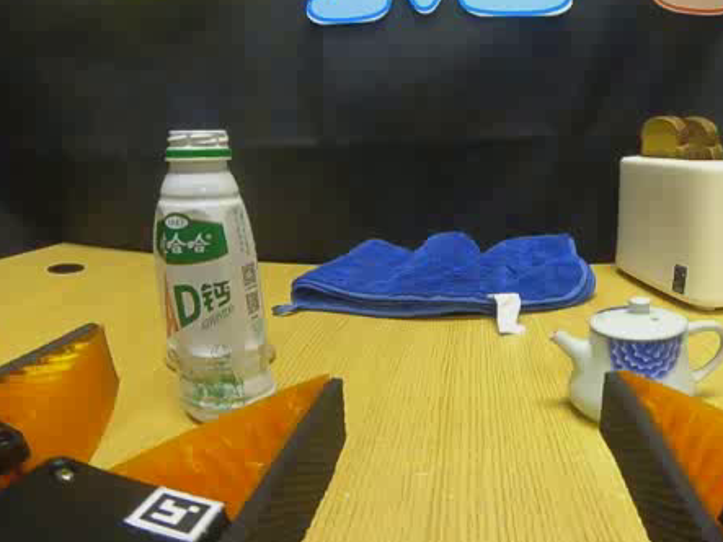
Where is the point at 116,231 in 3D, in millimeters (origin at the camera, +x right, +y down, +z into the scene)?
(-393, -51, 766)

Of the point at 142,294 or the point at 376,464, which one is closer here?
the point at 376,464

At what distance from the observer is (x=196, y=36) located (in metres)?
0.648

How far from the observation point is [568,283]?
51.5cm

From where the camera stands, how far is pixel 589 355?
28.4 centimetres

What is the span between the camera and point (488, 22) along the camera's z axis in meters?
0.589

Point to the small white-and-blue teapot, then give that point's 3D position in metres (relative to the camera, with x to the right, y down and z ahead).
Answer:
[642, 353], at (0.152, 0.060, 0.258)

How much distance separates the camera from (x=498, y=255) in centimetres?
54.8

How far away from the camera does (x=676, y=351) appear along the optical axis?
0.257 m

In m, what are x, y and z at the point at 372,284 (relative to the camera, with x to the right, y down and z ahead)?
(0.011, 0.017, 0.543)

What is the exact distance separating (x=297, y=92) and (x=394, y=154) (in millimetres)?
163

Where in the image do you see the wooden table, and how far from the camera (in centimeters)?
[470,539], 20.0 centimeters

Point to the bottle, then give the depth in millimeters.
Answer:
(206, 279), 273 millimeters

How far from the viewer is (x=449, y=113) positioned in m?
0.637

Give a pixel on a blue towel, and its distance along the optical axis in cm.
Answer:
(441, 275), 51.9 cm

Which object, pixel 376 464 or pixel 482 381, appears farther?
pixel 482 381

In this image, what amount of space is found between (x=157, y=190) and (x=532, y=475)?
0.675m

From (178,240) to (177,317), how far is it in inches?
1.94

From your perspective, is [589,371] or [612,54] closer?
[589,371]

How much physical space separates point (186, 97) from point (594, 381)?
0.658 metres

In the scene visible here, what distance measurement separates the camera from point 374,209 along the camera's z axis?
69.6 cm

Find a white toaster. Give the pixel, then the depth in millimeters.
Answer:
[704,226], 409 millimeters
